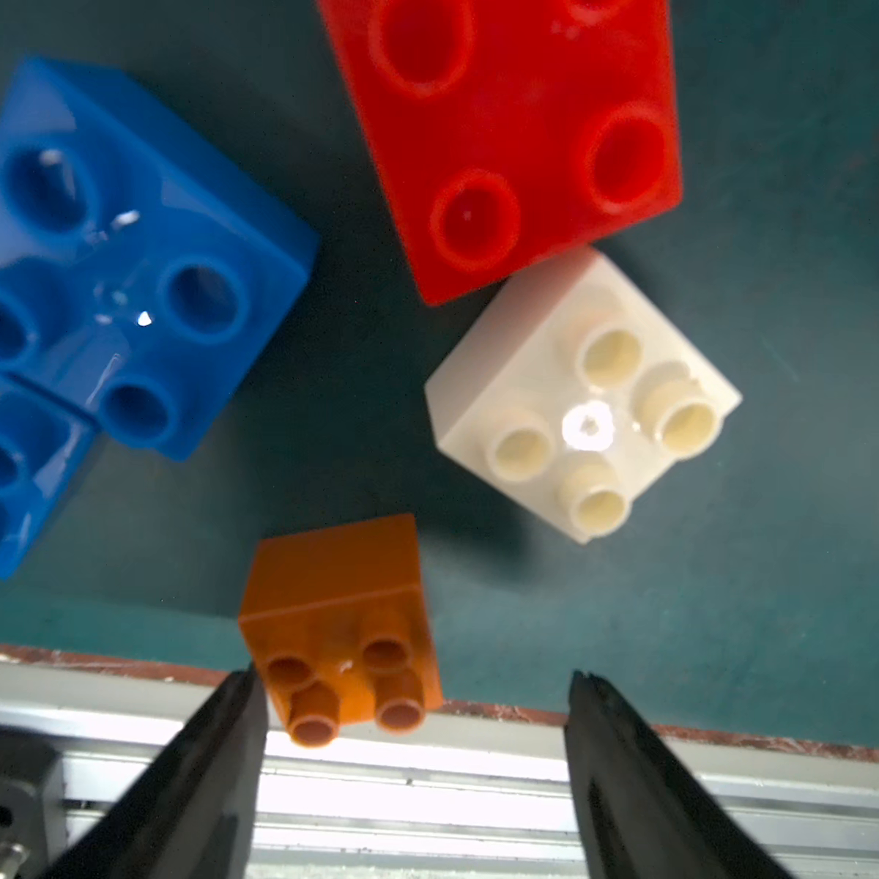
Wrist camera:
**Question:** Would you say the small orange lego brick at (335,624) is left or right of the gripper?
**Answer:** My answer: left.

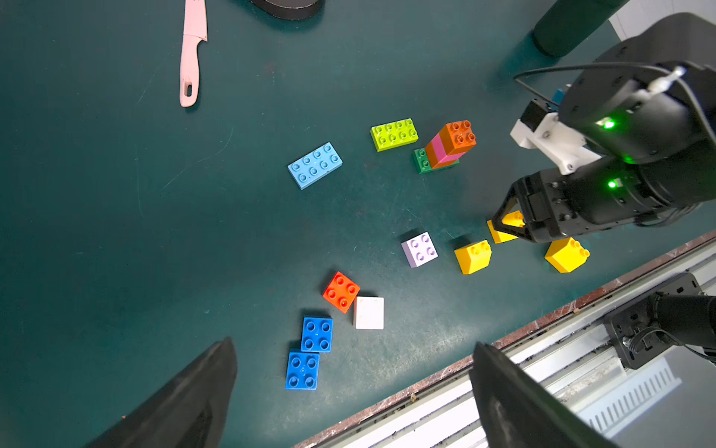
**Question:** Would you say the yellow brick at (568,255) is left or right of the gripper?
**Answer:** My answer: right.

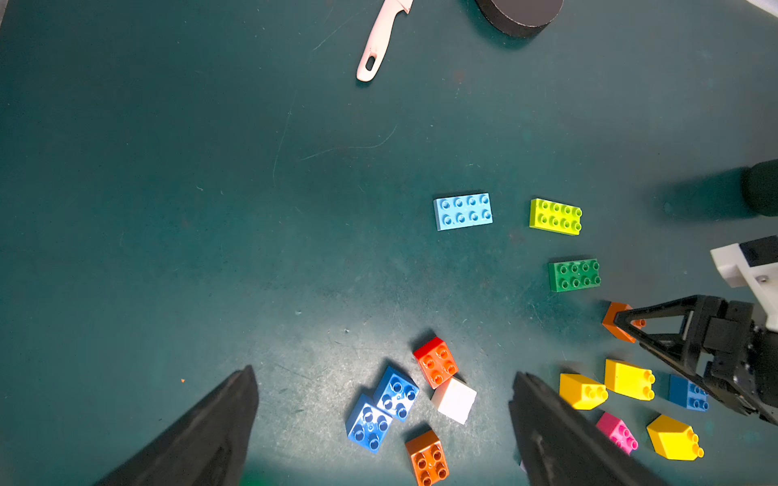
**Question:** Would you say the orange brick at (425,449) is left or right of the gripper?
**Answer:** My answer: right.

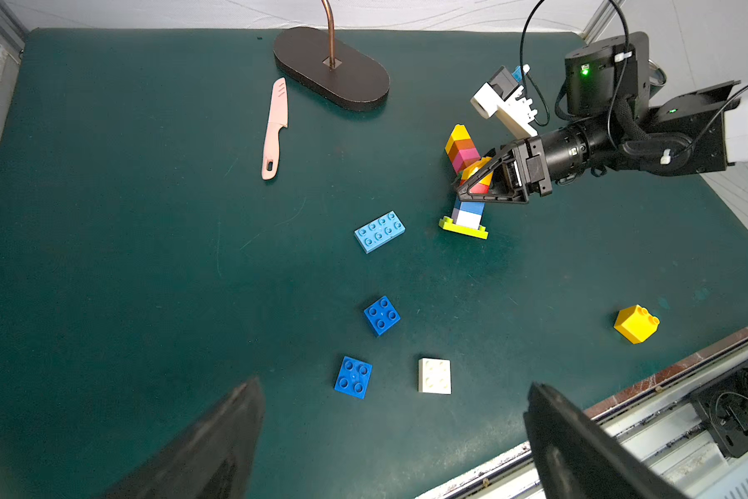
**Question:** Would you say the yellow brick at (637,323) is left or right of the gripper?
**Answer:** My answer: right.

